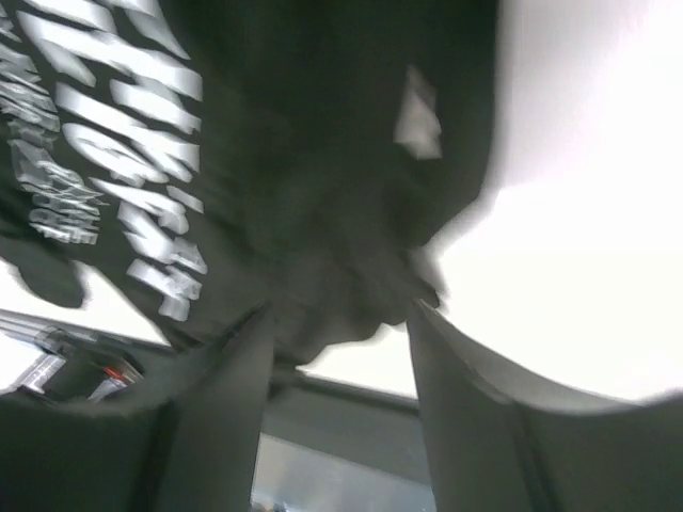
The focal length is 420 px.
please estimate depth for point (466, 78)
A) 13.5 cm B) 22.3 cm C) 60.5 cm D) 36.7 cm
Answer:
A
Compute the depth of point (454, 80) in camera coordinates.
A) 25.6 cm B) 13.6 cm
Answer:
B
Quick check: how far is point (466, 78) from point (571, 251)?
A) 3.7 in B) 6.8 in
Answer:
A
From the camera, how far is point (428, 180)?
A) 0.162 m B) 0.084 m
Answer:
A
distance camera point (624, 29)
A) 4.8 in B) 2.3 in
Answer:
A
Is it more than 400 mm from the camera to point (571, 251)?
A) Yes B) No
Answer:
B
